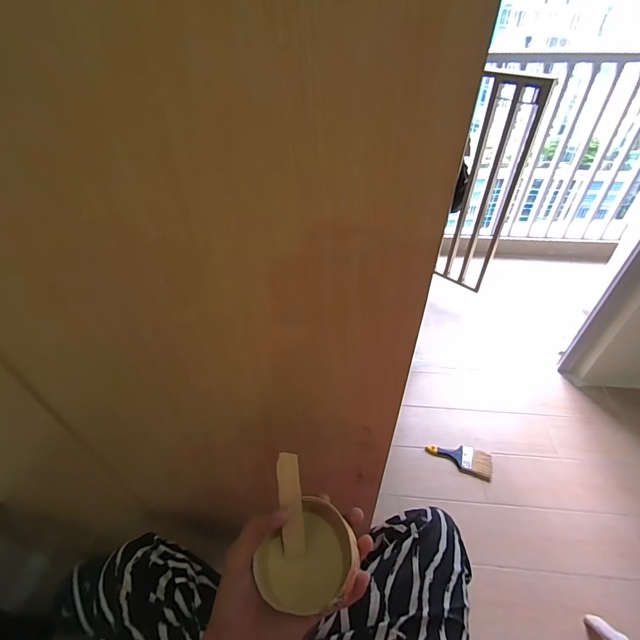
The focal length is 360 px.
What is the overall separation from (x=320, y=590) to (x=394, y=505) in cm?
113.3

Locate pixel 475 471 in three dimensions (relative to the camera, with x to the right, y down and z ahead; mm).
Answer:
(580, 565, 1354)

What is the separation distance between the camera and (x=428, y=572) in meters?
0.554

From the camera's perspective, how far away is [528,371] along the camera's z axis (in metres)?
1.702

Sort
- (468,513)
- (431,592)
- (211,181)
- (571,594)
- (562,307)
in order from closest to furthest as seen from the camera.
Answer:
(431,592)
(211,181)
(571,594)
(468,513)
(562,307)

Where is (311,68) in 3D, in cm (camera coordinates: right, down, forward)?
(-1.8, -53.0, 76.6)

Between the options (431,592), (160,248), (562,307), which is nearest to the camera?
(431,592)

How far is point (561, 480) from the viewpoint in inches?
47.50

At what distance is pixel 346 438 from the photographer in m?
0.418

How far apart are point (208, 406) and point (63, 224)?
401 millimetres

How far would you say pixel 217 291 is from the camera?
715mm

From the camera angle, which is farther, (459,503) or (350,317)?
(459,503)

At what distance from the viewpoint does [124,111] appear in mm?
556

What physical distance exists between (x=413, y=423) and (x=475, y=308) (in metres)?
0.761

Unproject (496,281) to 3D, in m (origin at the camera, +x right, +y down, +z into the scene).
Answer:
(0.932, -0.205, 1.922)

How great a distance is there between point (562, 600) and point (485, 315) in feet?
3.945

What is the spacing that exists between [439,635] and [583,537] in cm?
94.6

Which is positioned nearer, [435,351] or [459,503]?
[459,503]

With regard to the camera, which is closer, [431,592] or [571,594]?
[431,592]

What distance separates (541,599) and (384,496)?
0.525m

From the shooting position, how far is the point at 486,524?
1248 millimetres

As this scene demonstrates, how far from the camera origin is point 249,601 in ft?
0.950

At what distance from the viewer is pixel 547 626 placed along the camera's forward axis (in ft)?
3.464
